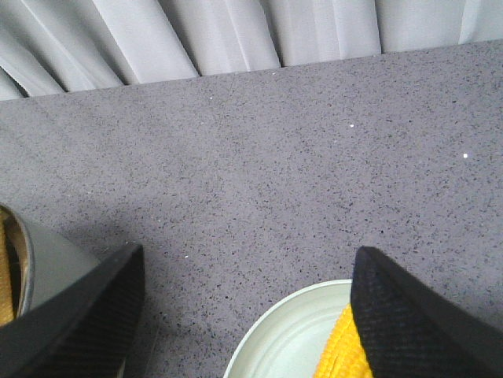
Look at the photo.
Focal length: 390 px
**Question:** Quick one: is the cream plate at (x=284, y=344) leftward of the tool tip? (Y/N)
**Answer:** N

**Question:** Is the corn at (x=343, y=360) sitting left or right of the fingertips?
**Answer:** Looks like right.

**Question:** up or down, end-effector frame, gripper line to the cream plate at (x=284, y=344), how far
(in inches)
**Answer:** Should be 6.3 inches down.

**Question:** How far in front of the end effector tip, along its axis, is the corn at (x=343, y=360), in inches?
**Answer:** Looks like 3.7 inches.

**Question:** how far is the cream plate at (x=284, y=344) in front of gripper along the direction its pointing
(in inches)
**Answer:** Estimated 5.5 inches.

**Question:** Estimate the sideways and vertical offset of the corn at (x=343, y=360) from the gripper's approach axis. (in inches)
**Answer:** You'd move 2.4 inches right and 5.2 inches down.

